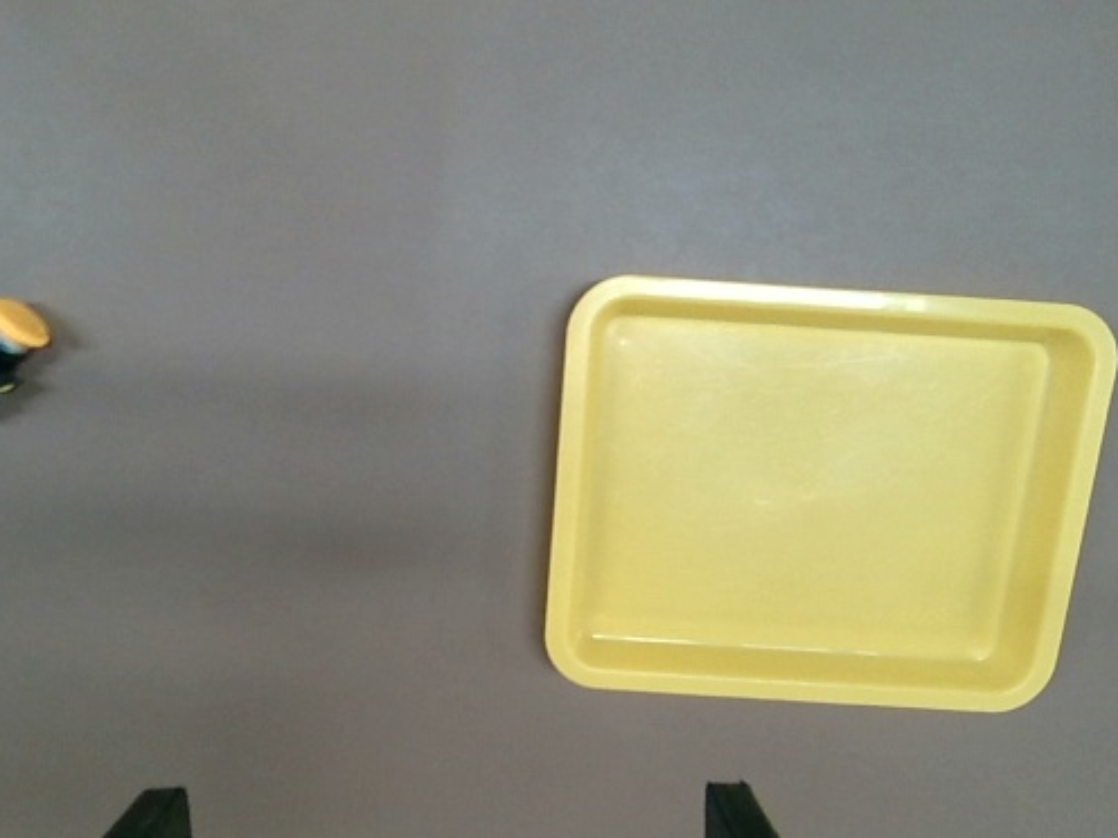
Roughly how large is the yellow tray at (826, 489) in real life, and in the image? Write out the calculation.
Real size ~ 33.4 cm
Edges: (558, 478), (1084, 511)
Size in the image = sqrt((1084 - 558)**2 + (511 - 478)**2) = 527 px
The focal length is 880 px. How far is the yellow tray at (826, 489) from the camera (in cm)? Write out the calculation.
Distance from the camera = focal length * real size / size in the image = 880 * 33.4 / 527 = 55.8 cm
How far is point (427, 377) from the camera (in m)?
0.560
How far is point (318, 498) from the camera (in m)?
0.577
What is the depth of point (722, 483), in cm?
57.1
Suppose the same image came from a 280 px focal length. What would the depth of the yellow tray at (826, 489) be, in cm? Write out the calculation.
Distance from the camera = focal length * real size / size in the image = 280 * 33.4 / 527 = 17.7 cm
